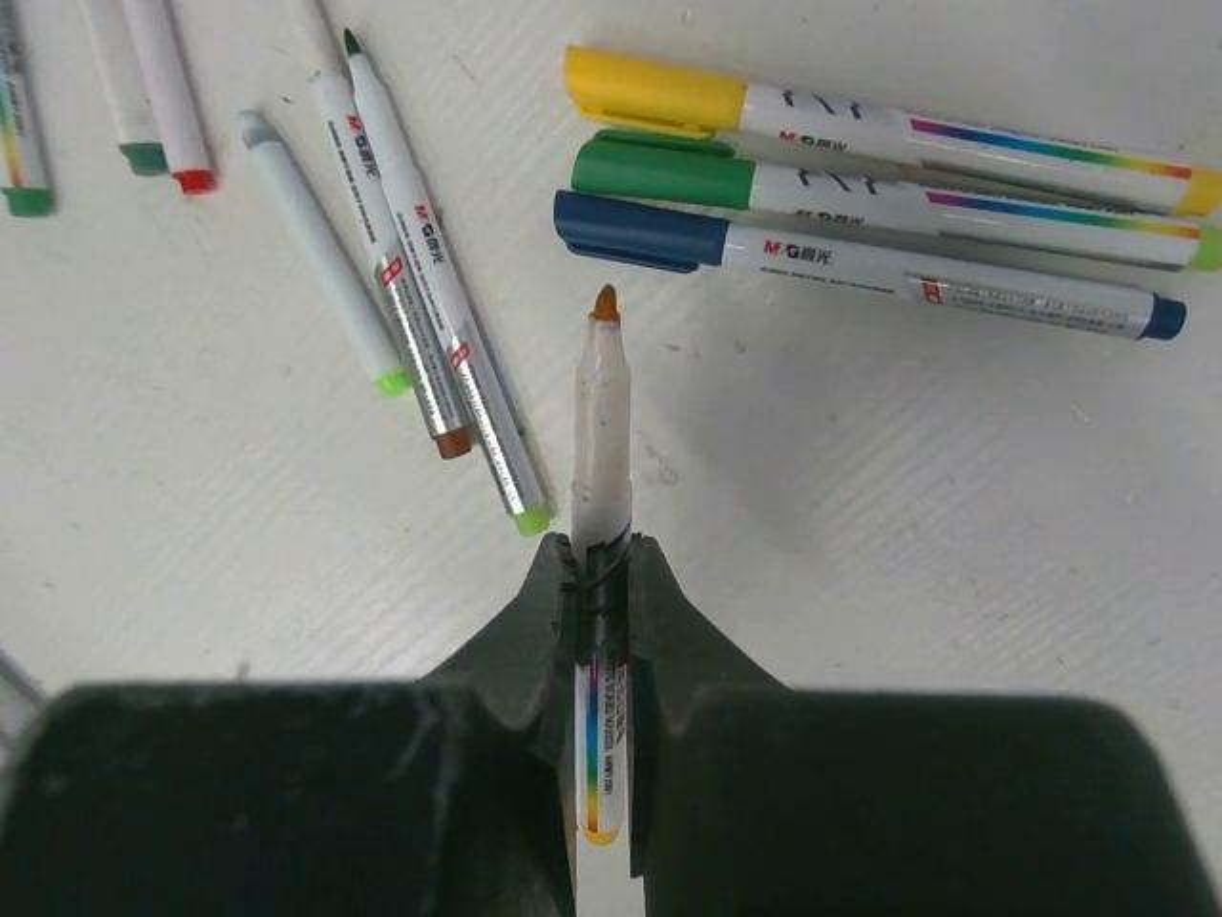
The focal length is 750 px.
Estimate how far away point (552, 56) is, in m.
0.18
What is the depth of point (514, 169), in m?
0.19
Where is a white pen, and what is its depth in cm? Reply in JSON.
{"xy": [354, 306], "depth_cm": 19.8}
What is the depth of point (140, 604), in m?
0.25
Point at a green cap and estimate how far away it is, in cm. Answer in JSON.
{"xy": [621, 163], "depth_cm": 17.1}
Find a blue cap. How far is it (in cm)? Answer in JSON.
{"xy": [600, 228], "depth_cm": 17.6}
